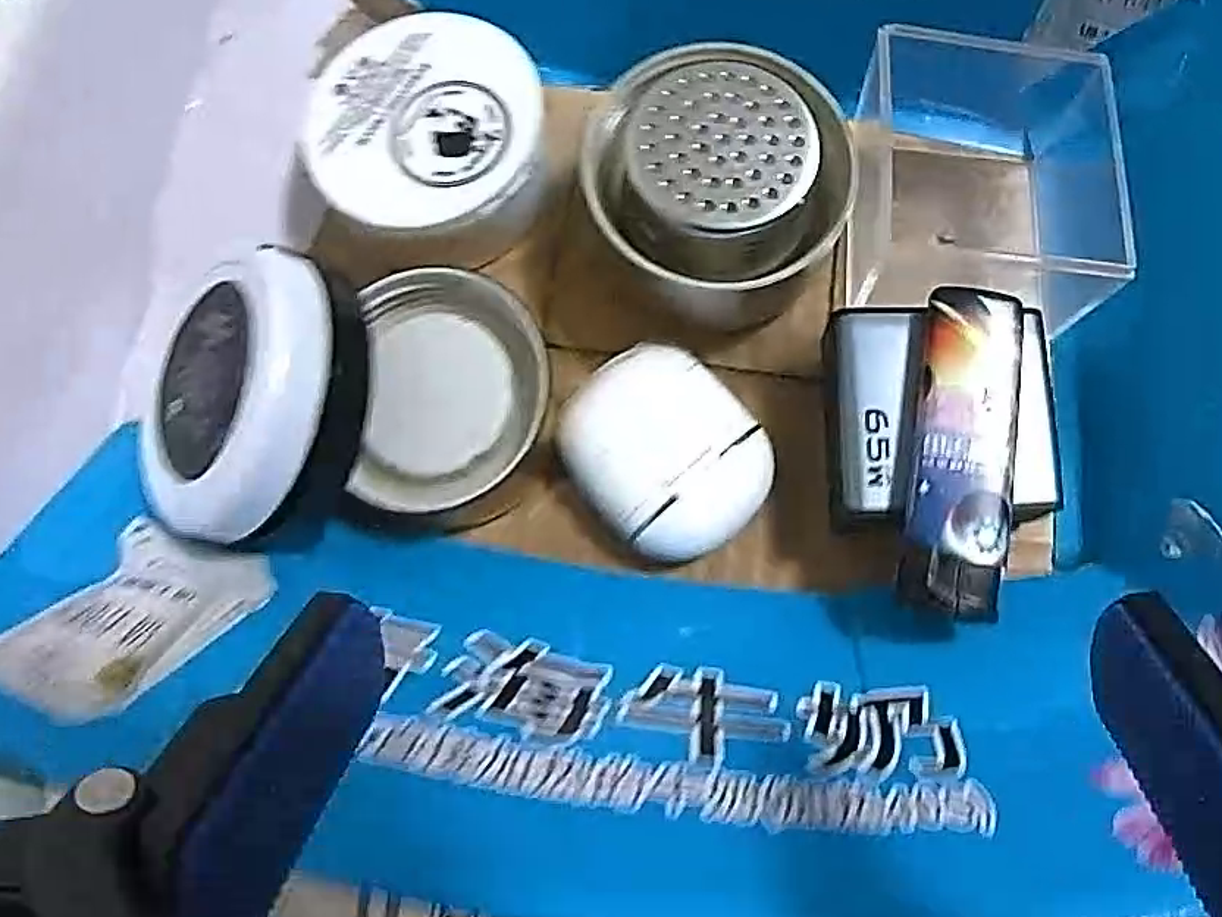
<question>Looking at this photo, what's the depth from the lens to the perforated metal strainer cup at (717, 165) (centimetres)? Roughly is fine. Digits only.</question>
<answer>21</answer>
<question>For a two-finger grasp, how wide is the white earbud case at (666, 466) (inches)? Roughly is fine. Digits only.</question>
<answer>2</answer>
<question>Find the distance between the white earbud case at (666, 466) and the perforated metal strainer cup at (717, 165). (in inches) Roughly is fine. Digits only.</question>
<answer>3</answer>
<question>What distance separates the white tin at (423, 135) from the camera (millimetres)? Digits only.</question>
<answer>218</answer>
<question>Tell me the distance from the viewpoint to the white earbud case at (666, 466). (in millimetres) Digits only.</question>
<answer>216</answer>
